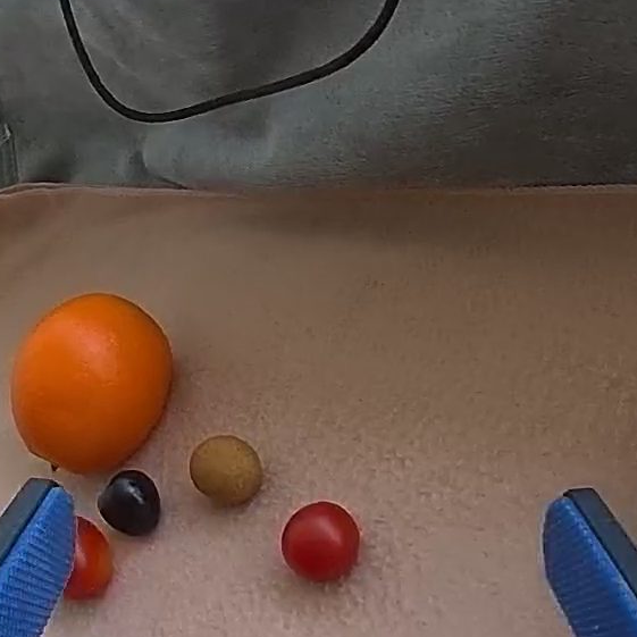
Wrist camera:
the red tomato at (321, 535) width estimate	0.024 meters
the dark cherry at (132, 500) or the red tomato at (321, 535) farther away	the dark cherry
